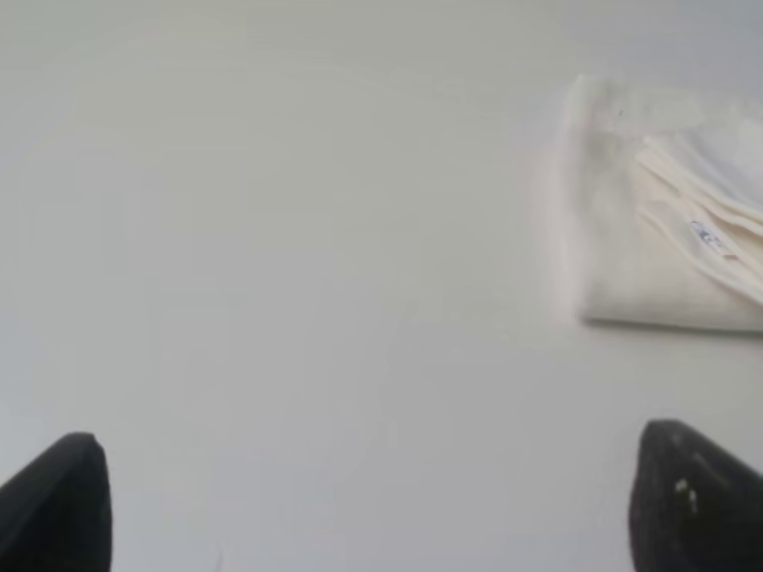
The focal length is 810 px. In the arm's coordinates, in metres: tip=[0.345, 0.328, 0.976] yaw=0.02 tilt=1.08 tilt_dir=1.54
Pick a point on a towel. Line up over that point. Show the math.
Towel: pixel (657, 222)
Spot straight below the gripper: below the picture
Offset right in the picture ≈ 0.205 m
Offset up in the picture ≈ 0.260 m
Picture right, in the arm's axes = (cos(yaw), sin(yaw)) = (cos(0.02), sin(0.02)) = (1.000, 0.020)
Picture up, in the arm's axes = (-sin(yaw), cos(yaw)) = (-0.020, 1.000)
Move = offset right × picture right + offset up × picture up = 0.205 × (1.000, 0.020) + 0.260 × (-0.020, 1.000) = (0.200, 0.264) m
Goal = tip + move = (0.345, 0.328) + (0.200, 0.264) = (0.545, 0.592) m
Length of the move = √(0.200² + 0.264²) = 0.331 m
Lined up before moving (within 0.02 m)? 0.331 ≥ 0.02, so no
